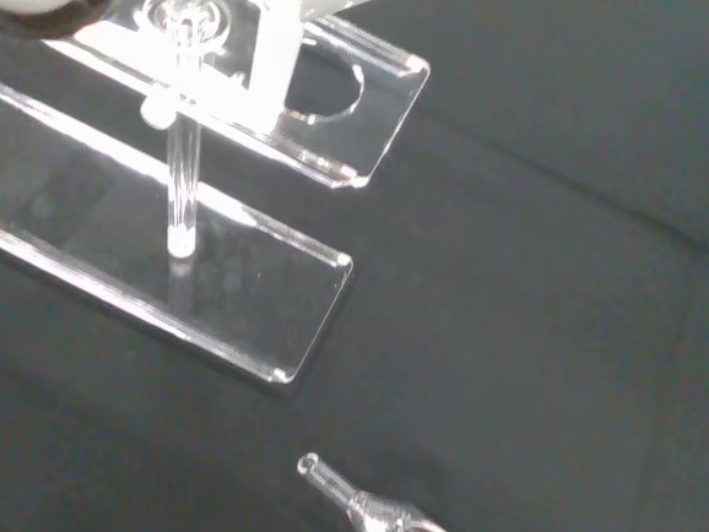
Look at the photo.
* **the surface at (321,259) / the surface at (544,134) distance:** 219 millimetres.
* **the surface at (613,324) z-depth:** 507 millimetres.
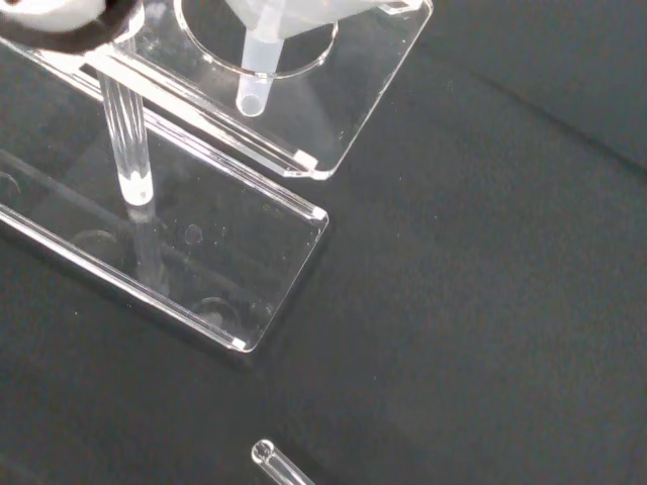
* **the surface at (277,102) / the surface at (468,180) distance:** 245 millimetres.
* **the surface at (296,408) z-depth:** 323 millimetres.
